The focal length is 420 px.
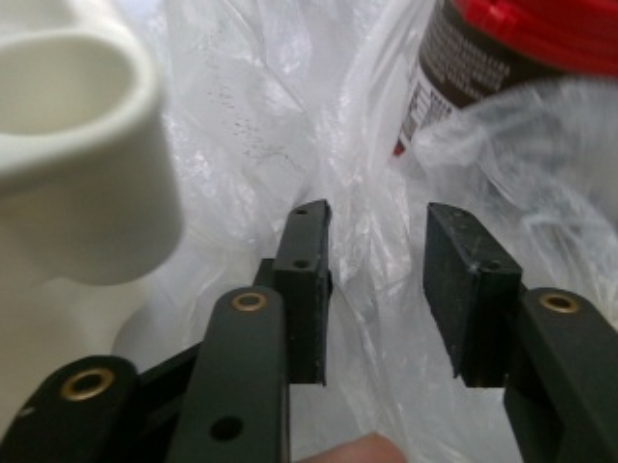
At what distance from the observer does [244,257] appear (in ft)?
0.371

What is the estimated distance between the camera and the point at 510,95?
3.65 inches

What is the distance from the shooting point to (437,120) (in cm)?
10.8

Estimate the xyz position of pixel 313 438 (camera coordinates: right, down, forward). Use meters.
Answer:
(0.001, 0.044, 0.088)

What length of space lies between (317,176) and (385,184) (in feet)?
0.075

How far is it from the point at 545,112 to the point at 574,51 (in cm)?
1.7

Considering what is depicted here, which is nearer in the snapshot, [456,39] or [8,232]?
[8,232]

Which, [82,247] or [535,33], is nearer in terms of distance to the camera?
[82,247]

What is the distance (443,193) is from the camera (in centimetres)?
11.5

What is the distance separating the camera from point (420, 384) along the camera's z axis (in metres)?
0.093

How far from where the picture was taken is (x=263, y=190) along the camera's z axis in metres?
0.131

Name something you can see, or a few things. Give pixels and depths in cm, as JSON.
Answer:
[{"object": "jar", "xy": [545, 49], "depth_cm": 8.2}]

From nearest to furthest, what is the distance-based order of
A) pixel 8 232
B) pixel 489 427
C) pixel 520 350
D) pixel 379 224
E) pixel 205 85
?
pixel 8 232 → pixel 520 350 → pixel 489 427 → pixel 379 224 → pixel 205 85

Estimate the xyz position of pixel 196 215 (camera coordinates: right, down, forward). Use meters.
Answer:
(-0.032, -0.005, 0.122)

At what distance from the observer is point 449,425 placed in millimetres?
90

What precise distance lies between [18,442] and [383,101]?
0.128 m

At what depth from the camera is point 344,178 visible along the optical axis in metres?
0.131

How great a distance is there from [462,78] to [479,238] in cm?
4.0
